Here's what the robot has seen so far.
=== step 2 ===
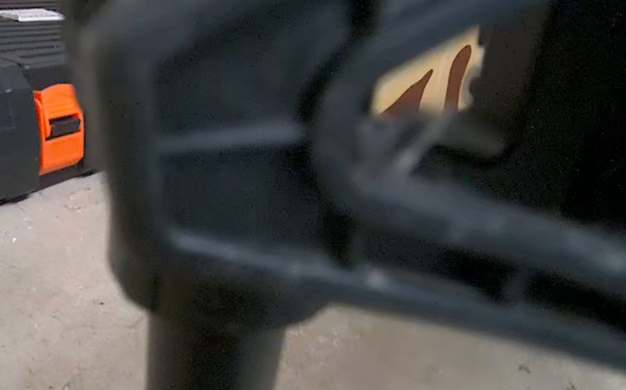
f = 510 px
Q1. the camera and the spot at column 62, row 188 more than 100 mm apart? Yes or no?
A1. yes

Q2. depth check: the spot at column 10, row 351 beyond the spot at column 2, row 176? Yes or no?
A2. no

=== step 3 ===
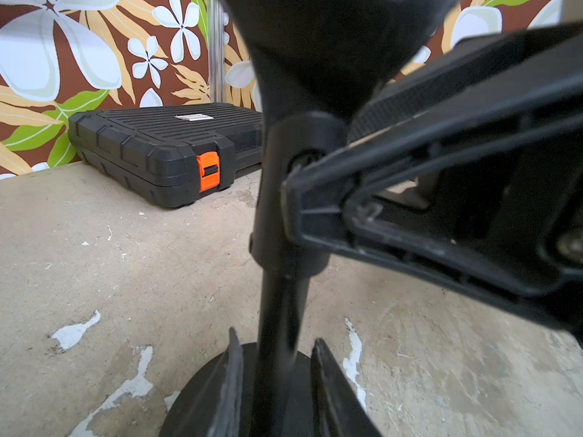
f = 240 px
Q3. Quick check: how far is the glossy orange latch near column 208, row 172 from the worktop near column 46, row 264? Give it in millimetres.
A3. 195 mm

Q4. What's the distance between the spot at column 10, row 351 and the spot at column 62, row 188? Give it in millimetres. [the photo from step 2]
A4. 163 mm

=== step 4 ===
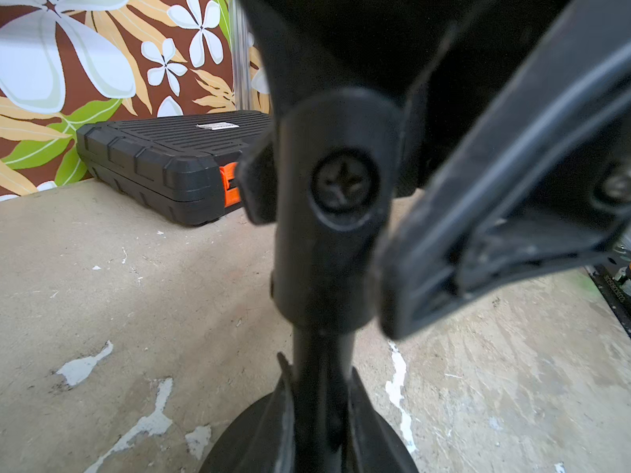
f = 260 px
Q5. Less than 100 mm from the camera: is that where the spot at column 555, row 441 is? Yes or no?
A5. no

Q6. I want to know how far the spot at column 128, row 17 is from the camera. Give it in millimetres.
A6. 464 mm

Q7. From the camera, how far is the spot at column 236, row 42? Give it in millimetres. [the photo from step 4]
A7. 669 mm

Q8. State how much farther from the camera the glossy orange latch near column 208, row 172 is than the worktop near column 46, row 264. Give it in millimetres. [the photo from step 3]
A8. 116 mm

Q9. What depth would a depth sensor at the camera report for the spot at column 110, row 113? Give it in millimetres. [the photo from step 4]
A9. 478 mm

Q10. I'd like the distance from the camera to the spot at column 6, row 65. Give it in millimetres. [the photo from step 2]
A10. 286 mm

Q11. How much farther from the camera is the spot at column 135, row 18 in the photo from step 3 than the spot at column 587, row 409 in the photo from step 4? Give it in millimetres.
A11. 300 mm

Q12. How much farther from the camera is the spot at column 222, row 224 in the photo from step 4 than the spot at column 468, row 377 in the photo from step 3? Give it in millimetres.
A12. 149 mm

